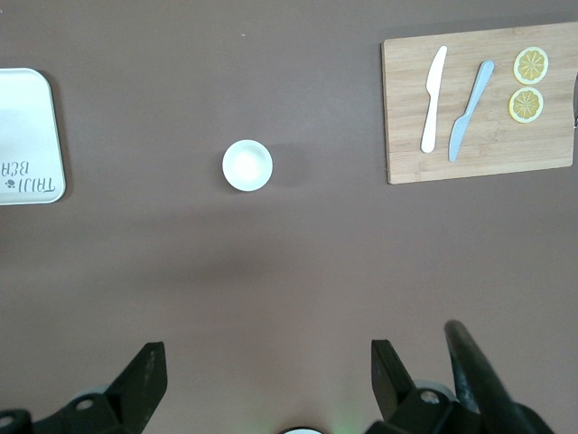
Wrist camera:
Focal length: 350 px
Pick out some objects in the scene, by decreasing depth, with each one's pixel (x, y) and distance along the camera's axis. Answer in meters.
wooden cutting board: [493, 143], 0.609 m
white knife: [427, 142], 0.600 m
lemon slice: [526, 105], 0.600 m
white tray: [32, 171], 0.595 m
lemon slice: [531, 65], 0.588 m
light blue knife: [485, 71], 0.584 m
white bowl: [247, 165], 0.556 m

